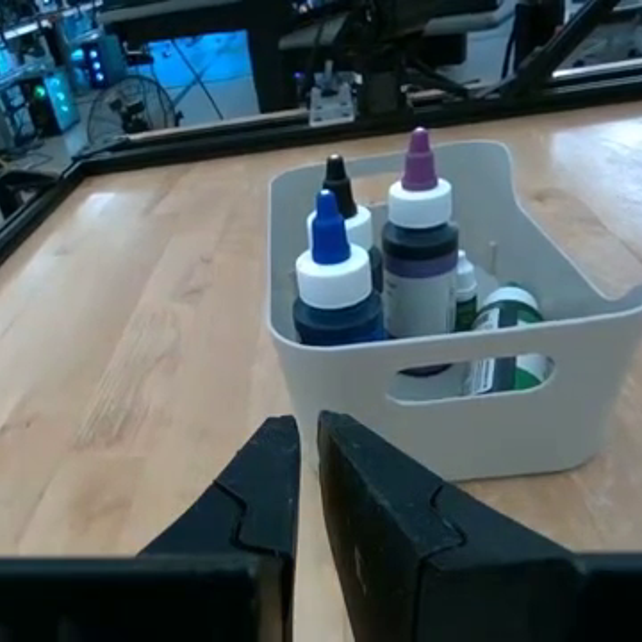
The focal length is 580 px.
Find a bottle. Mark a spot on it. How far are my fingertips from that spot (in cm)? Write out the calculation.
Where the fingertips would meet: at (300, 429), depth ≈ 11.0 cm
Bottle: at (339, 320), depth ≈ 21.4 cm
Forward = object depth - fingertip depth = 21.4 - 11.0 = 10.4 cm
Right of the fingertips ≈ 2.4 cm
Down from the fingertips ≈ -2.2 cm
Straight-line distance = √(forward² + right² + down²) = √(10.4² + 2.4² + (-2.2)²) = 10.9 cm
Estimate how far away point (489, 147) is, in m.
0.33
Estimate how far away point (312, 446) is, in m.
0.24
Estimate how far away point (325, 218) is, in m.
0.20
